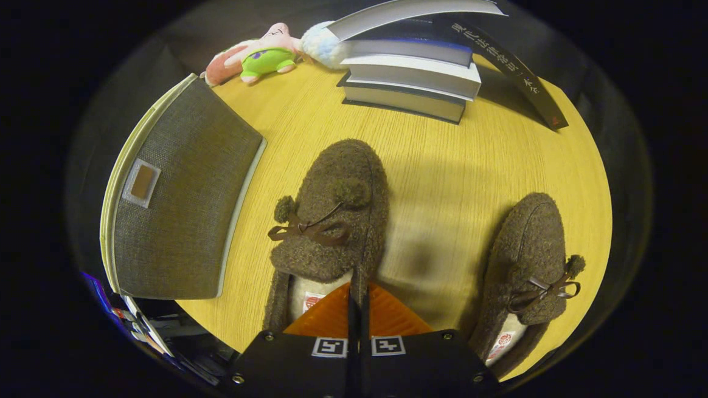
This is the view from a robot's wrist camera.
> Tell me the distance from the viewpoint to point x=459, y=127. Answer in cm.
Its depth is about 21.5 centimetres.
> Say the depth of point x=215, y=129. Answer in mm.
Close to 172 millimetres.
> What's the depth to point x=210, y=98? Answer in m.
Its depth is about 0.147 metres.
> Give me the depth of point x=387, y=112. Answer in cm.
About 24.4 centimetres from the camera.
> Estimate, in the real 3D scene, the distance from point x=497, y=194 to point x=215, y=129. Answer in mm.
Roughly 322 millimetres in a straight line.
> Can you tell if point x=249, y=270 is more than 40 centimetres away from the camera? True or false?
False.
